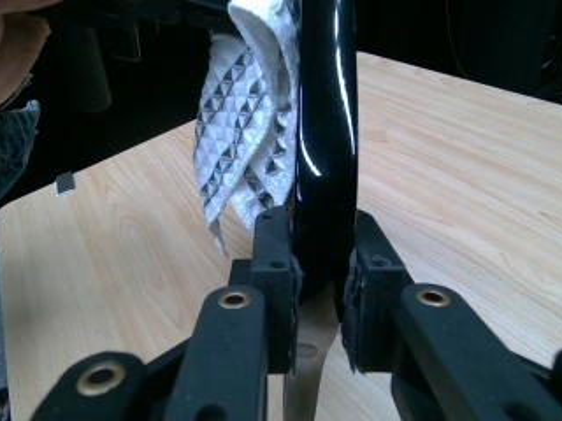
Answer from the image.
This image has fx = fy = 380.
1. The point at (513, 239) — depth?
It's roughly 30.4 cm from the lens.
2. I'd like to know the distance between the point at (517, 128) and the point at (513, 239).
17.3 cm
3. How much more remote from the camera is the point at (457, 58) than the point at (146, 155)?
The point at (457, 58) sits 93.8 cm further back.
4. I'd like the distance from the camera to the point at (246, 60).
That's 19.7 cm.
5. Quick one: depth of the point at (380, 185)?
That's 38.0 cm.
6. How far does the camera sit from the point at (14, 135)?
The point at (14, 135) sits about 26.7 cm away.
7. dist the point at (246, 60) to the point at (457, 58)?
Approximately 150.8 cm.
